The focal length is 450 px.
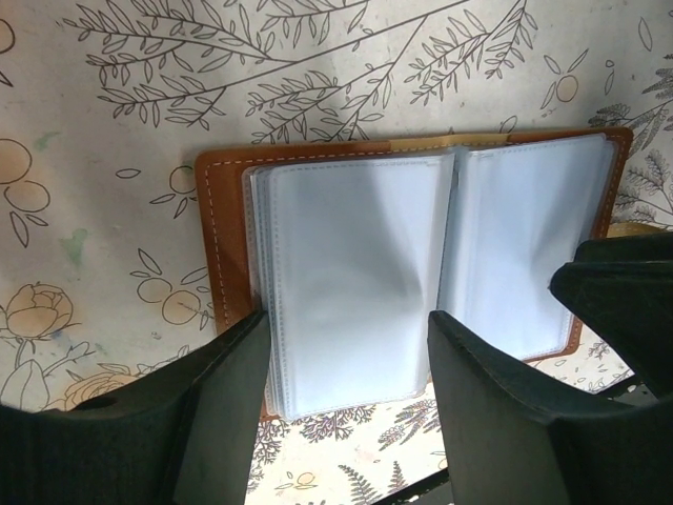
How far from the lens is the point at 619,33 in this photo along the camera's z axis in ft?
0.499

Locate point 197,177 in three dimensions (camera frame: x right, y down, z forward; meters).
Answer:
(-0.039, -0.021, 0.130)

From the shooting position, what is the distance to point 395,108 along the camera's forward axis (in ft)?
0.461

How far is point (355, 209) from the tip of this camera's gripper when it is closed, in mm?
34

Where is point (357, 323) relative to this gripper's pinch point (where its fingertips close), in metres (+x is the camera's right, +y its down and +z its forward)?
(0.002, 0.005, 0.009)

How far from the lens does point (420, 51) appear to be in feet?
0.444

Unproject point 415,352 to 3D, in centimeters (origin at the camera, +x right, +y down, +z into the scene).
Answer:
(3.0, 3.8, 17.1)

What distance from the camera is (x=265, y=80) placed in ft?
0.415

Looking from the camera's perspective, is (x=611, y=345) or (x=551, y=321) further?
(x=551, y=321)

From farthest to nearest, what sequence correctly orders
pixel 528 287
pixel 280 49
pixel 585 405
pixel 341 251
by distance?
pixel 528 287 > pixel 341 251 > pixel 280 49 > pixel 585 405

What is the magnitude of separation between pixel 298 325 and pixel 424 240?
0.051 meters

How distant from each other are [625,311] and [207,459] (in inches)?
5.33

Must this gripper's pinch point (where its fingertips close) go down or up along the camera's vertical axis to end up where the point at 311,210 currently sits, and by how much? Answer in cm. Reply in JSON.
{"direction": "up", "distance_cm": 3.3}

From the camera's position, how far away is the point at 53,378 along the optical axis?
14.5 centimetres

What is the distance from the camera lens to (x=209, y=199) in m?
0.134

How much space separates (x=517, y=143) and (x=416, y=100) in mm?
42

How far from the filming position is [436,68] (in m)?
0.139

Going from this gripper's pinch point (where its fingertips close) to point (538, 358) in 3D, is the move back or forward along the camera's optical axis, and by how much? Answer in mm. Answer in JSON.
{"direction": "forward", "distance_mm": 49}

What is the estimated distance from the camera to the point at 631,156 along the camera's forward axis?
0.176 meters

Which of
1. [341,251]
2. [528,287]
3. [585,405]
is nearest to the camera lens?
[585,405]

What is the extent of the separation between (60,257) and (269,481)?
0.407 ft

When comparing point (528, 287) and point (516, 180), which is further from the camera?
point (528, 287)

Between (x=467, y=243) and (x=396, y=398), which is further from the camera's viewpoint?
(x=396, y=398)

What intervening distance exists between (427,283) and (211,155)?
0.275 ft

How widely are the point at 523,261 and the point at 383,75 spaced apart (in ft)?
0.289

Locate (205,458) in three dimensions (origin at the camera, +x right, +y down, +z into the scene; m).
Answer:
(-0.024, 0.038, 0.083)

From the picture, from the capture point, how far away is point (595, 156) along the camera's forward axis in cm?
15.9
